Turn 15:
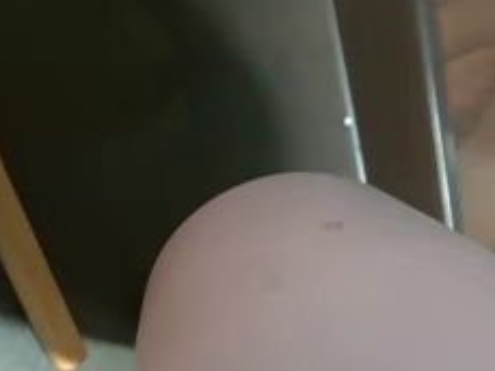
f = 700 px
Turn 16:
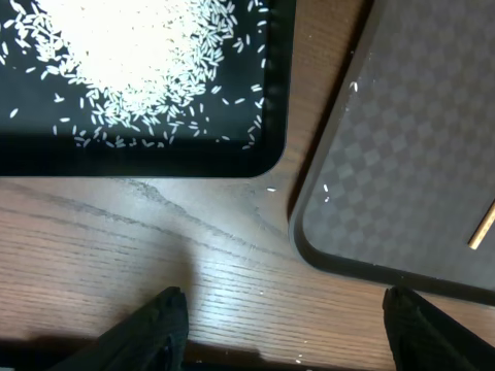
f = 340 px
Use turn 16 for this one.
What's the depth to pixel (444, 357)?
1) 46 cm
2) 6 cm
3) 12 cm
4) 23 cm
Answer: 2) 6 cm
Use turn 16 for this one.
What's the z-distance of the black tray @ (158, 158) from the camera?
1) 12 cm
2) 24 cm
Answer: 2) 24 cm
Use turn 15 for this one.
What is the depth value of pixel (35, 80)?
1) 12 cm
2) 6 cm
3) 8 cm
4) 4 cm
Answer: 1) 12 cm
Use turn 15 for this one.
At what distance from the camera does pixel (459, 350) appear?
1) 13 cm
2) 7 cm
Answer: 2) 7 cm
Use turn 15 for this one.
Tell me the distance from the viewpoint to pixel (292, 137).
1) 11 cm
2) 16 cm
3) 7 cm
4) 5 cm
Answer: 2) 16 cm
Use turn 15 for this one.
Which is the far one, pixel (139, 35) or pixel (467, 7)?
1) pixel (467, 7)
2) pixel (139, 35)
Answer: 1) pixel (467, 7)
